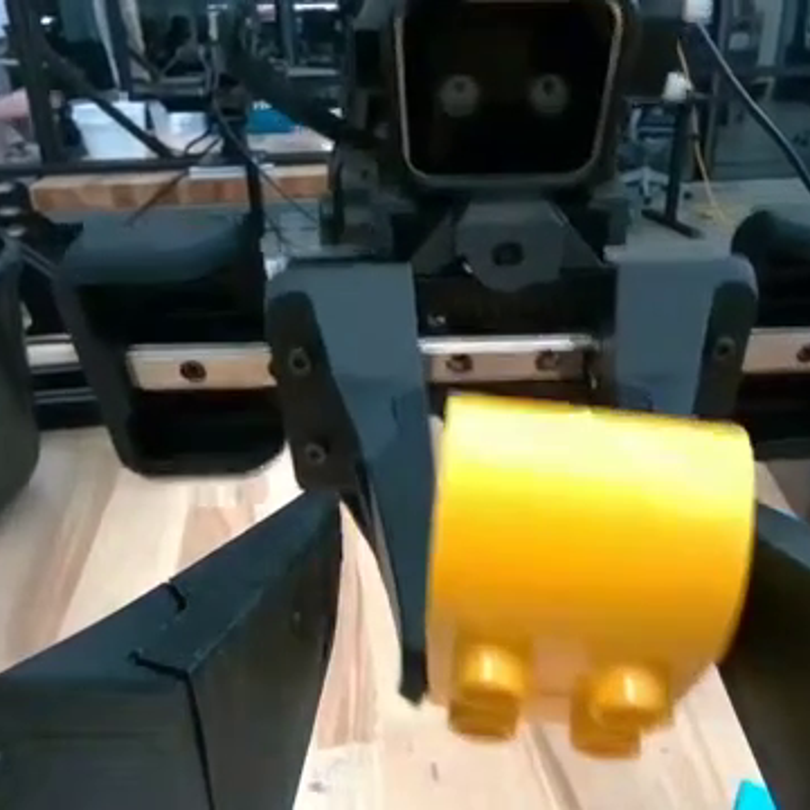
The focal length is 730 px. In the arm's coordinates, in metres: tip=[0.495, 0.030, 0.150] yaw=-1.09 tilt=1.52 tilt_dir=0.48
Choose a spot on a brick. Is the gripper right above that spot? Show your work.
Brick: pixel (592, 541)
Going straight down, the gripper lands: below the picture
Offset right in the picture ≈ 0.004 m
Offset up in the picture ≈ -0.029 m (as if seen from straight overhead; perspective puts the point's pixel above the landing spot)
Picture right, in the arm's axes = (cos(yaw), sin(yaw)) = (cos(-1.09), sin(-1.09)) = (0.462, -0.887)
Picture up, in the arm's axes = (-sin(yaw), cos(yaw)) = (0.887, 0.462)
Move = offset right · picture right + offset up · picture up = 0.004 · (0.462, -0.887) + (-0.029) · (0.887, 0.462) = (-0.024, -0.017) m
Goal = tip + move = (0.495, 0.030) + (-0.024, -0.017) = (0.471, 0.013) m
Distance to move = √((-0.024)² + (-0.017)²) = 0.029 m
Lined up (within 0.02 m)? 0.029 ≥ 0.02, so no
